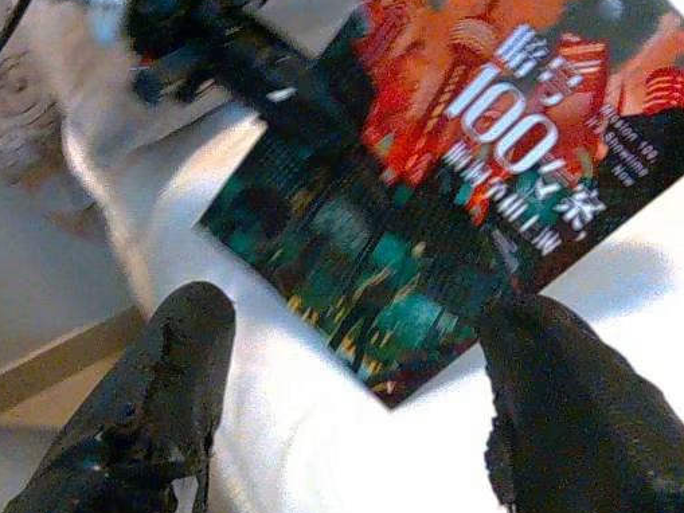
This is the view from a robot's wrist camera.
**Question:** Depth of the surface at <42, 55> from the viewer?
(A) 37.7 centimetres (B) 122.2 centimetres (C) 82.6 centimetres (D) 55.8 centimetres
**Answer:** (A) 37.7 centimetres

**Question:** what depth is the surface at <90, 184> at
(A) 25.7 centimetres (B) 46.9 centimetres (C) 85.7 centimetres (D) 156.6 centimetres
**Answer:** (B) 46.9 centimetres

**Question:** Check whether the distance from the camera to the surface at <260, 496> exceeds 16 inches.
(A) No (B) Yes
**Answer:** (A) No

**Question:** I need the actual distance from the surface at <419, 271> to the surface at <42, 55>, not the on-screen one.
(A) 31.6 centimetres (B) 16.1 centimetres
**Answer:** (A) 31.6 centimetres

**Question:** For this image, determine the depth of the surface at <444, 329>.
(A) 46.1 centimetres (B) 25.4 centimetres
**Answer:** (B) 25.4 centimetres

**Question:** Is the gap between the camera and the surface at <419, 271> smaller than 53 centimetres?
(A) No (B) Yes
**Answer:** (B) Yes

